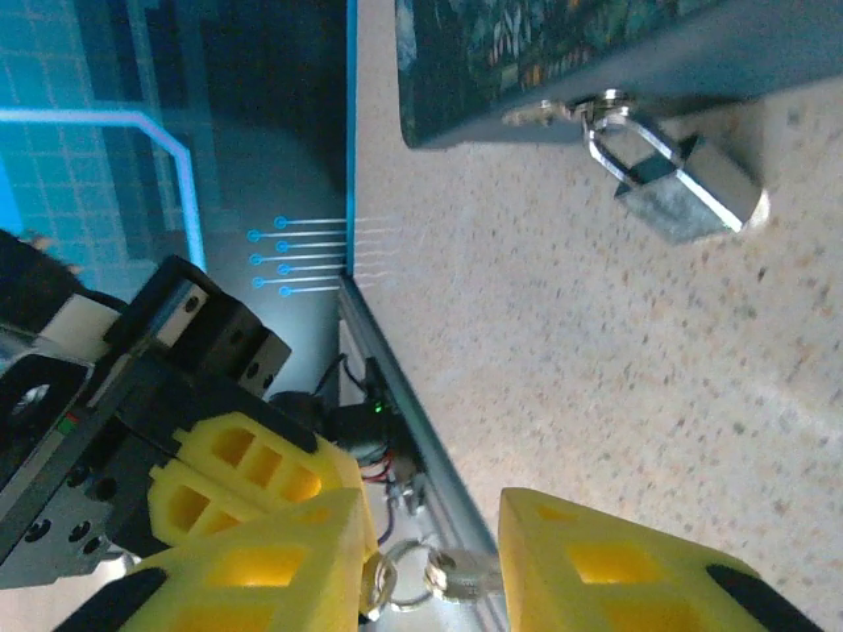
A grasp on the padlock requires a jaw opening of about 3 centimetres.
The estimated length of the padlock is 5 centimetres.
